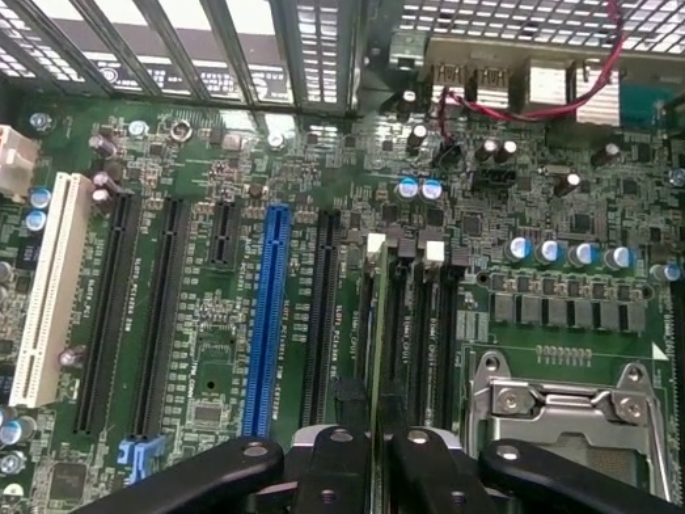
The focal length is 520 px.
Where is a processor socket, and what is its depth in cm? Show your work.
Position in the image: (567, 409)
Edges: (471, 389), (665, 433)
Apparent size = √((665 − 471)² + (433 − 389)²) = 199 px
True size ≈ 7.4 cm
Distance = focal length × true size ÷ apparent size = 520 × 7.4 ÷ 199 = 19.3 cm
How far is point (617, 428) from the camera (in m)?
0.189
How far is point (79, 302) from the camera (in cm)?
20.2
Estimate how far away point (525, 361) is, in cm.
20.1
